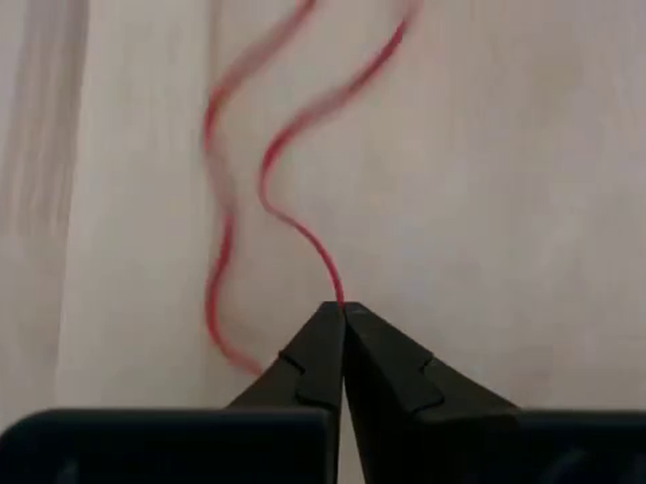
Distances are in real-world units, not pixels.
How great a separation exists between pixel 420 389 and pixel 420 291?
5.9 cm

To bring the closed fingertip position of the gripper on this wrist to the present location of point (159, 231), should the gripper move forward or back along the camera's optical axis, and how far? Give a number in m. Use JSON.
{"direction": "forward", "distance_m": 0.019}

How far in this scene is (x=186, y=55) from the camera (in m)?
0.14

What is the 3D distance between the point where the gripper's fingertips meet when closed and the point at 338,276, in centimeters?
1.7

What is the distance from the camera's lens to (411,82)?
132 mm

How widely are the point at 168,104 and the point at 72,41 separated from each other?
1.71 inches

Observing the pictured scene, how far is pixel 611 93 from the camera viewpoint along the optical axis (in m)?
0.13

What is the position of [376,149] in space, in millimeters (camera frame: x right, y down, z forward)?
(15, -27, 129)

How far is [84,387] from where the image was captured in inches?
4.79

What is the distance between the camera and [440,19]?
0.13 meters

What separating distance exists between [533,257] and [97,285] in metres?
0.12

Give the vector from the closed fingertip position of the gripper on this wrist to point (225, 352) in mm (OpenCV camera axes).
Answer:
(-32, 12, 11)

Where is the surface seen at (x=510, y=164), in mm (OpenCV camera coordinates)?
(52, -22, 126)

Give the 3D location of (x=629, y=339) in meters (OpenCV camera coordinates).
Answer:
(0.079, 0.025, 0.116)

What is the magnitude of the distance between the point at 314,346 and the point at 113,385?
0.07 metres

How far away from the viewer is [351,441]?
11.5 cm

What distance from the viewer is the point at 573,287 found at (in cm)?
11.9

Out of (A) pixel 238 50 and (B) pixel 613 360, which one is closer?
(B) pixel 613 360

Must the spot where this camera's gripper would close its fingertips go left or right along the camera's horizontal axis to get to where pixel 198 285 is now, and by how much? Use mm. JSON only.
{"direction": "left", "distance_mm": 40}

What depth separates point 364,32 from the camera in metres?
0.14

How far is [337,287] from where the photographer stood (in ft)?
0.40

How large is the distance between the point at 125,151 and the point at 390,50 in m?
0.09

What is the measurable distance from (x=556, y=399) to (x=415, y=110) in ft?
0.28
